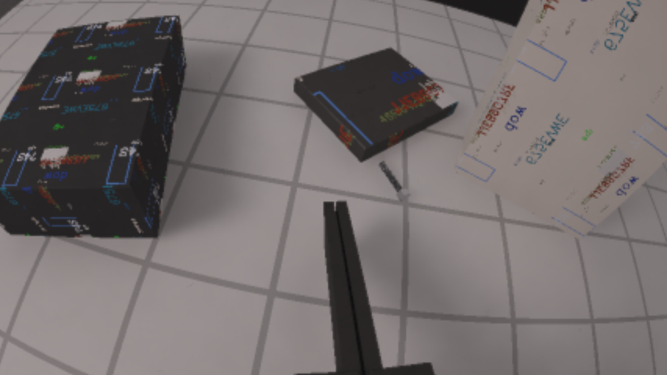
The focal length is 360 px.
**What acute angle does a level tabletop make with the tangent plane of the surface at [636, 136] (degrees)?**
90

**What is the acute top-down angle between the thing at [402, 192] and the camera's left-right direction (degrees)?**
63

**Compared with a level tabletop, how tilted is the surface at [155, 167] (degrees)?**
90

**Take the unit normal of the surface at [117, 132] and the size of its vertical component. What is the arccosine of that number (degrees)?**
0

